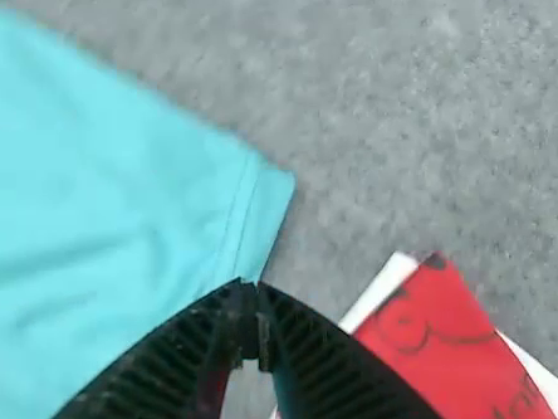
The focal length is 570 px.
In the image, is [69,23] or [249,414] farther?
[249,414]

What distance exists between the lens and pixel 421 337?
0.252 m

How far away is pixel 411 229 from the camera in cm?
28.2

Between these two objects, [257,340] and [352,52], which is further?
[352,52]

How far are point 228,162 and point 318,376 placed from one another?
164 mm

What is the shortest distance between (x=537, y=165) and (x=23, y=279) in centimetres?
25.3

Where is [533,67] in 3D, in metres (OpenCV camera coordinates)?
(0.128, -0.072, 0.289)

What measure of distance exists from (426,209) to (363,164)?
0.041m

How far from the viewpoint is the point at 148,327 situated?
25.4cm

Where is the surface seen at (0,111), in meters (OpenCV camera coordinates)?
(-0.110, -0.039, 0.230)

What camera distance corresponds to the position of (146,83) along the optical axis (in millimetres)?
242

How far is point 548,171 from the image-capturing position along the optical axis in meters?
0.299

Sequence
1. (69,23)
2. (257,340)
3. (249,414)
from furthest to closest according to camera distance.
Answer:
(249,414)
(69,23)
(257,340)

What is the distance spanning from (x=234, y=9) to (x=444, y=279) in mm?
151

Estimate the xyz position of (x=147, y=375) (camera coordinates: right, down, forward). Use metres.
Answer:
(-0.023, 0.029, 0.100)

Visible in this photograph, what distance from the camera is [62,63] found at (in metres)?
0.233

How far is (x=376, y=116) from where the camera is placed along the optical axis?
0.270 meters

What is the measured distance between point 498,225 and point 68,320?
0.213 m

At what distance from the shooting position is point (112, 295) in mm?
249

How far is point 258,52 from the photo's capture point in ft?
0.827

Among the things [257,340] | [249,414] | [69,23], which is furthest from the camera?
[249,414]

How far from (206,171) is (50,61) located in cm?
7.6

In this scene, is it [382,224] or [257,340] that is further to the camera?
[382,224]
